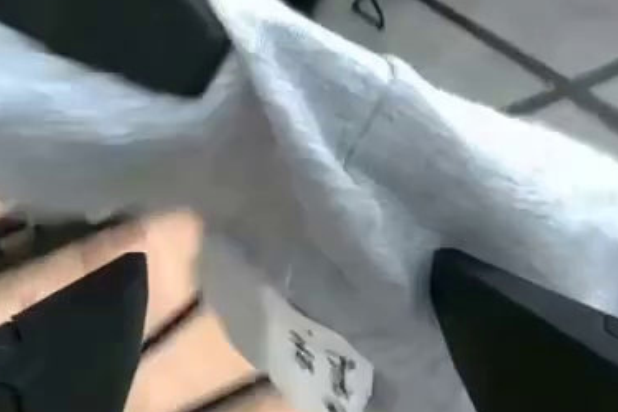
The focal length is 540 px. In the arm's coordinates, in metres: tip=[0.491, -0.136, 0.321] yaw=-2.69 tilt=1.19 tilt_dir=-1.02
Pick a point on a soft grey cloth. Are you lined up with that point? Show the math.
Soft grey cloth: pixel (389, 177)
Going straight down, the gripper lands at: (305, 280)
Gap right in the image ≈ 0.019 m
Gap up in the image ≈ 0.005 m
Image right, in the arm's axes = (cos(yaw), sin(yaw)) = (cos(-2.69), sin(-2.69)) = (-0.900, -0.436)
Image up, in the arm's axes = (-sin(yaw), cos(yaw)) = (0.436, -0.900)
Move = gap right × image right + gap up × image up = 0.019 × (-0.900, -0.436) + 0.005 × (0.436, -0.900) = (-0.015, -0.013) m
New position = tip + move = (0.491, -0.136) + (-0.015, -0.013) = (0.476, -0.149) m
Distance to move = √((-0.015)² + (-0.013)²) = 0.01985 m
Lined up (within 0.02 m)? 0.01985 < 0.02, so yes
